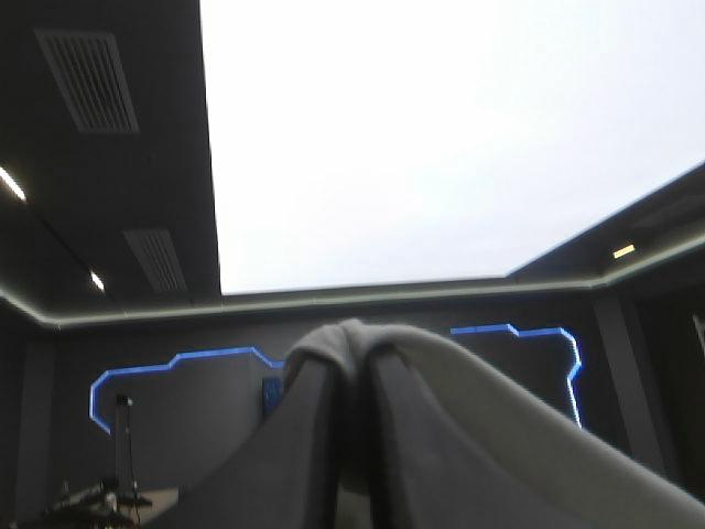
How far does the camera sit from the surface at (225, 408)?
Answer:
roughly 302.7 centimeters
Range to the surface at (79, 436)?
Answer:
roughly 311.8 centimeters
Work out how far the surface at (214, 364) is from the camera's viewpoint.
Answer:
roughly 314.0 centimeters
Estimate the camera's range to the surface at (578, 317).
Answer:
roughly 381.7 centimeters
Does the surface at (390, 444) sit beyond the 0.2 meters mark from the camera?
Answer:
no
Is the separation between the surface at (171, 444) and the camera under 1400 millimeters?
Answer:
no
